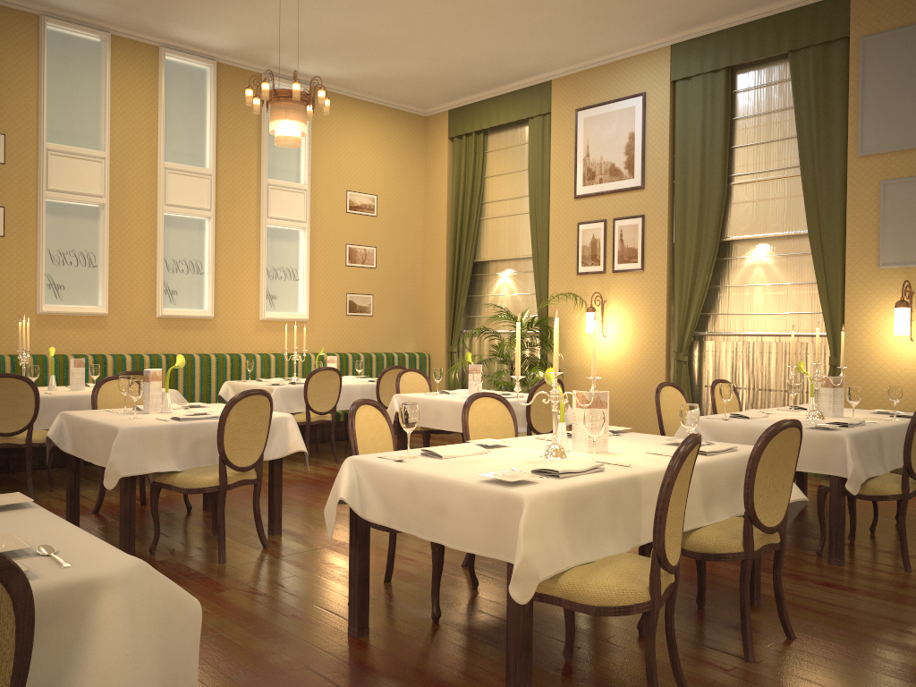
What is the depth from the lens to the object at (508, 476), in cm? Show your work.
Opposite edges: (480, 476), (540, 476)
True size across the line of sight: about 21.2 cm
Size in the image = 540 - 480 = 60 px
Focal length: about 790 px
Depth = focal length * true size / size in the image = 790 * 21.2 / 60 = 279.1 cm
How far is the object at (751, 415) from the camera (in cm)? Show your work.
Opposite edges: (728, 415), (768, 415)
True size across the line of sight: about 26.2 cm
Size in the image = 768 - 728 = 40 px
Depth = focal length * true size / size in the image = 790 * 26.2 / 40 = 517.5 cm
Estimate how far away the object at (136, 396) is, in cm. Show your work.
Opposite edges: (134, 375), (134, 418)
True size across the line of sight: about 25.3 cm
Size in the image = 418 - 375 = 43 px
Depth = focal length * true size / size in the image = 790 * 25.3 / 43 = 464.8 cm
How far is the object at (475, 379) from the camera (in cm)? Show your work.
Opposite edges: (475, 363), (475, 393)
True size across the line of sight: about 25.0 cm
Size in the image = 393 - 363 = 30 px
Depth = focal length * true size / size in the image = 790 * 25.0 / 30 = 658.3 cm
